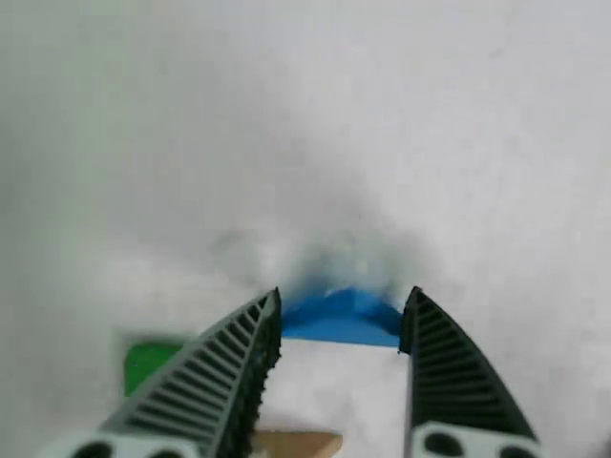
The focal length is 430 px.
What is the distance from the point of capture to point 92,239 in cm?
11.6

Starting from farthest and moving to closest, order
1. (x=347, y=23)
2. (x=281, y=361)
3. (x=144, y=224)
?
(x=281, y=361) → (x=144, y=224) → (x=347, y=23)

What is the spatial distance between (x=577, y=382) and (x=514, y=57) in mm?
106

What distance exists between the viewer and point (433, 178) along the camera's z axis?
109 millimetres

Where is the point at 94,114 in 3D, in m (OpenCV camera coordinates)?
(-0.050, -0.027, 0.102)

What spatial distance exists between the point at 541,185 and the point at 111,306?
4.81 inches

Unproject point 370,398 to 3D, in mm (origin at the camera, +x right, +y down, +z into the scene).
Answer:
(21, 55, 142)

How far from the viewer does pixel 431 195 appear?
0.11 m

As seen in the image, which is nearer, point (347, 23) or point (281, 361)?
point (347, 23)

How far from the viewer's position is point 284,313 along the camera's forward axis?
0.404 feet

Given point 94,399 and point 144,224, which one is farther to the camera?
point 94,399

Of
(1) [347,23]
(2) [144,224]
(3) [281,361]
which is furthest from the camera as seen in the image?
(3) [281,361]

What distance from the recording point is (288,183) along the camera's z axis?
0.11m

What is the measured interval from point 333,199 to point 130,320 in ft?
0.23

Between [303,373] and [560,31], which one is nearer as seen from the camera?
[560,31]

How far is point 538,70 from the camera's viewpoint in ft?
0.32

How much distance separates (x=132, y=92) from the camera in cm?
10.0

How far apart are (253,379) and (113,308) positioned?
0.05 metres

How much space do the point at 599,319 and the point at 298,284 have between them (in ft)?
0.30

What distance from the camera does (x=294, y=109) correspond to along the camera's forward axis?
101 mm

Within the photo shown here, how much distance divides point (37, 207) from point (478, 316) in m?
0.12

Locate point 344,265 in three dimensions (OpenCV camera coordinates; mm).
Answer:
(11, 10, 120)

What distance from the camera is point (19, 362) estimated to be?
5.32 inches
